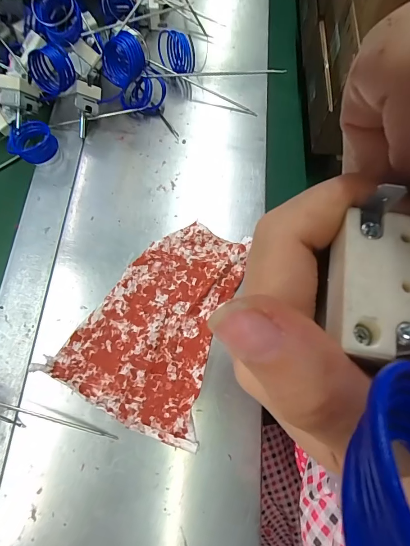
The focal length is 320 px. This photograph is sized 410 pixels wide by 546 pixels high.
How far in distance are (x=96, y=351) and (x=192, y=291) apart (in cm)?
10.7

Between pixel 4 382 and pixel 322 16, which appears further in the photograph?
pixel 322 16

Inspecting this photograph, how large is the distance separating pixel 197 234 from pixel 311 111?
1.009 m

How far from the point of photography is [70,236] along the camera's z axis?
342mm

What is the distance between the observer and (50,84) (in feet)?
1.173

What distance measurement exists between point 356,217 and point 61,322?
299 mm

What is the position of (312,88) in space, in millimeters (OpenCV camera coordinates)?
(368, -633, 1106)

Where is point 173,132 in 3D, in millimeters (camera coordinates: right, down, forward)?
(-38, -169, 388)

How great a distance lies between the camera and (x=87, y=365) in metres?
0.297

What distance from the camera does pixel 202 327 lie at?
11.99 inches

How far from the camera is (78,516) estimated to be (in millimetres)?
258

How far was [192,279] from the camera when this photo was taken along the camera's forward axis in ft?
1.067

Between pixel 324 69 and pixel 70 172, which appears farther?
pixel 324 69

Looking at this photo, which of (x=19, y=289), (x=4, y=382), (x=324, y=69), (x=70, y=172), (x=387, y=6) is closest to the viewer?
(x=4, y=382)

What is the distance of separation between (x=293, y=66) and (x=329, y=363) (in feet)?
5.124

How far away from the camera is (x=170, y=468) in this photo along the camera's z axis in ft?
0.885

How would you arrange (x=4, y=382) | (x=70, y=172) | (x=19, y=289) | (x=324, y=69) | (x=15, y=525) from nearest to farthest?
(x=15, y=525) < (x=4, y=382) < (x=19, y=289) < (x=70, y=172) < (x=324, y=69)

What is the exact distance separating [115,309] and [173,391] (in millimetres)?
96

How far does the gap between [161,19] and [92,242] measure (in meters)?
0.332

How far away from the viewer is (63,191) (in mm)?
363

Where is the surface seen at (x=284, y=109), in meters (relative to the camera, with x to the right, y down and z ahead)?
(0.300, -0.622, 1.220)

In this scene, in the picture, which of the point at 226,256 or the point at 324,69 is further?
the point at 324,69

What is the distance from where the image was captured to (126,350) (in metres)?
0.301
